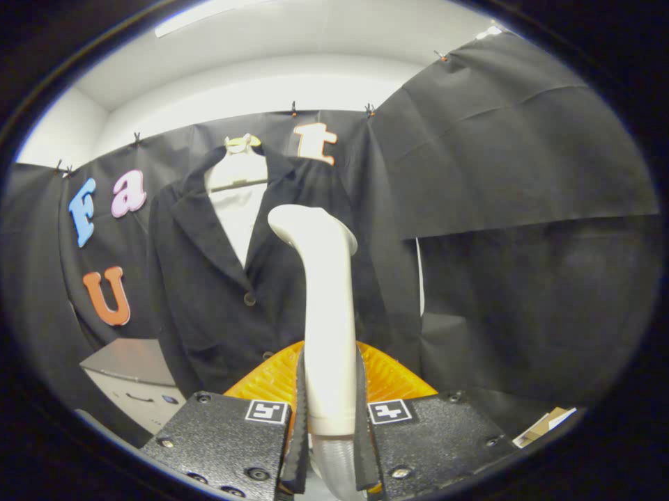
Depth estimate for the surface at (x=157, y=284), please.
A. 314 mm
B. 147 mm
A
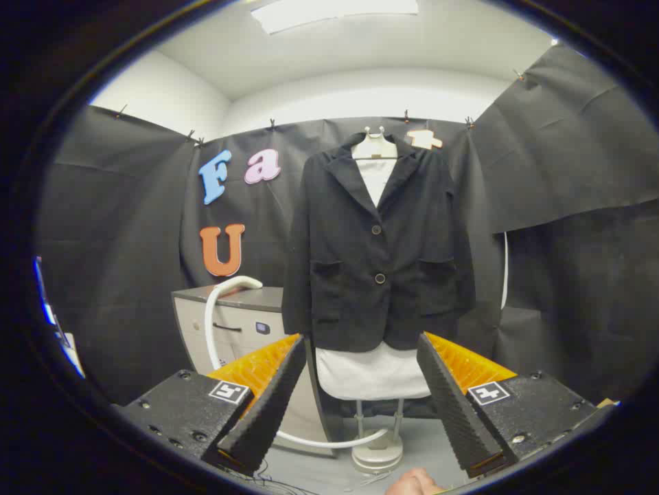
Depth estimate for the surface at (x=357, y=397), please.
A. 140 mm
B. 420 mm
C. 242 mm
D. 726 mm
B
